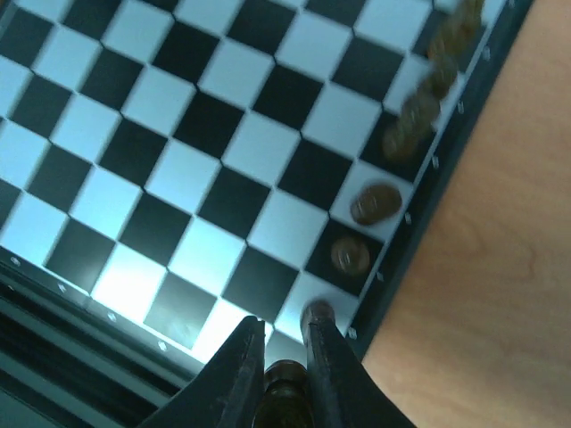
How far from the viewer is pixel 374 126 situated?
18.1 cm

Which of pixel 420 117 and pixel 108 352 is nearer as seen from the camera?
pixel 420 117

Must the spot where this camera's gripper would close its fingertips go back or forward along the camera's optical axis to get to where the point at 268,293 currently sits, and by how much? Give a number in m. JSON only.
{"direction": "forward", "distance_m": 0.082}

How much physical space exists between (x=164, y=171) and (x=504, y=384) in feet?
0.69

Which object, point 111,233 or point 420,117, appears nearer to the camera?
point 420,117

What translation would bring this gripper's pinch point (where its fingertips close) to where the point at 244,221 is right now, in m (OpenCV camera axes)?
(-0.022, -0.030, 0.087)

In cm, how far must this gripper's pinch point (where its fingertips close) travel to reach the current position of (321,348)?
2.4

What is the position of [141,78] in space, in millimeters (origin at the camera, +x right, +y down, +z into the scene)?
(-81, -76, 195)

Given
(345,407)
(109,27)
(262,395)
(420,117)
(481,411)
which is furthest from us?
(109,27)

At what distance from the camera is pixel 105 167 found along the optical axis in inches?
7.56

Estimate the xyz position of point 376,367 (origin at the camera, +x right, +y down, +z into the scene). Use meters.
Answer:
(0.048, 0.082, 0.185)

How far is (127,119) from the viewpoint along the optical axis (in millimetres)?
193

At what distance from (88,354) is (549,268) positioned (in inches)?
9.97

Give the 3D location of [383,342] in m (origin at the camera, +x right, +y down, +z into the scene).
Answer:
(0.052, 0.069, 0.186)

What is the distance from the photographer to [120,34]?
199 millimetres

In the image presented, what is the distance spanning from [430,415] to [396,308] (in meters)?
0.06

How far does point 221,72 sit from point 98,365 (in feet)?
0.57

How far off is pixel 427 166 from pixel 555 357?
119 mm

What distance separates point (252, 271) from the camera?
0.589ft

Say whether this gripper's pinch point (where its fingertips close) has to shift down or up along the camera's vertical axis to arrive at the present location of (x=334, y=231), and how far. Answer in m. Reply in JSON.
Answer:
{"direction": "up", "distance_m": 0.025}

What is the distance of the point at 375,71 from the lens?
0.18 m

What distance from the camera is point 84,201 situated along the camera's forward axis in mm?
191

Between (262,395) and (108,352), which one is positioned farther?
(108,352)

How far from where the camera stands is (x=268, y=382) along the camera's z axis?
9.3 centimetres

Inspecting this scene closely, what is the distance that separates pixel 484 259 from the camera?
7.31 inches

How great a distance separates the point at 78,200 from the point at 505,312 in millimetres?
238

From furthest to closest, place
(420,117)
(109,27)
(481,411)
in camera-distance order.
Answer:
(109,27) > (481,411) > (420,117)
